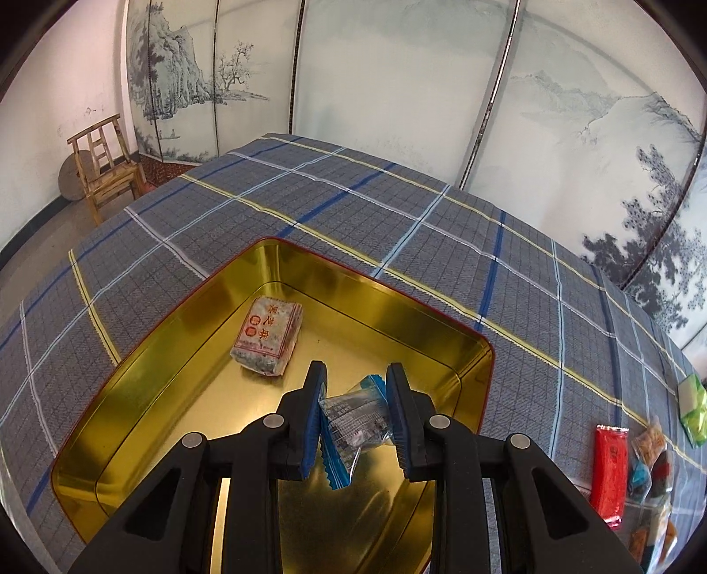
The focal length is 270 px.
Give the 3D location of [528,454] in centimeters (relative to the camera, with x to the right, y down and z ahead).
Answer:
(4.9, 4.4, 5.6)

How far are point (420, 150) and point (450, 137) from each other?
80mm

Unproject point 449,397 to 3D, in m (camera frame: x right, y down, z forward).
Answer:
(0.067, 0.070, 0.176)

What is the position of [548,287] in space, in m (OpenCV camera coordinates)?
(0.247, -0.015, 0.284)

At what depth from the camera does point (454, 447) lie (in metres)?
0.064

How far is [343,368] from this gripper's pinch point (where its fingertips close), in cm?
5.5

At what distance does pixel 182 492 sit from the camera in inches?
1.70

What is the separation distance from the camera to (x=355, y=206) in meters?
0.321

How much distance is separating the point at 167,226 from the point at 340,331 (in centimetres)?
24.3

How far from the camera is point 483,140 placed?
1.495ft

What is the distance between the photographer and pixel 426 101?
45.6 cm

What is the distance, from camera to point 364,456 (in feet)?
0.480

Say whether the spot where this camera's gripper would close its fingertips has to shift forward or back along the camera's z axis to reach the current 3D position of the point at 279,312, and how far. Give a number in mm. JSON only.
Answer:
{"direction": "forward", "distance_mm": 43}

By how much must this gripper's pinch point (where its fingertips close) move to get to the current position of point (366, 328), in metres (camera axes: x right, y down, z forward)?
(0.007, -0.015, 0.074)

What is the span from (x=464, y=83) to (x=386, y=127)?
21.7cm

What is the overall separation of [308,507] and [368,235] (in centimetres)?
25.4

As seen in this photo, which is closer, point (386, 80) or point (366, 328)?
point (366, 328)

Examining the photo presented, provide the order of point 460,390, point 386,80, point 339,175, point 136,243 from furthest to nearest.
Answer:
1. point 386,80
2. point 339,175
3. point 136,243
4. point 460,390

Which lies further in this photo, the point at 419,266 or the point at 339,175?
the point at 339,175

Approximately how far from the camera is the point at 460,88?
1.319 feet

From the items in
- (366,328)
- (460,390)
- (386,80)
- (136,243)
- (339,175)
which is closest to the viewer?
(460,390)

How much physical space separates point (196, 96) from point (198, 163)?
13.88 inches

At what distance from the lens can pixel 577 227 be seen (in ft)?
1.454

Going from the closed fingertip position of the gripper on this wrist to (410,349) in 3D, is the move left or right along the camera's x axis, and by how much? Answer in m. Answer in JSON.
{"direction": "right", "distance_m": 0.040}

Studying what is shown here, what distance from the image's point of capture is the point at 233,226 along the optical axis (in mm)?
265

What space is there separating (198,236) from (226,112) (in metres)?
0.882

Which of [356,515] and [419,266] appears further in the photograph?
[419,266]
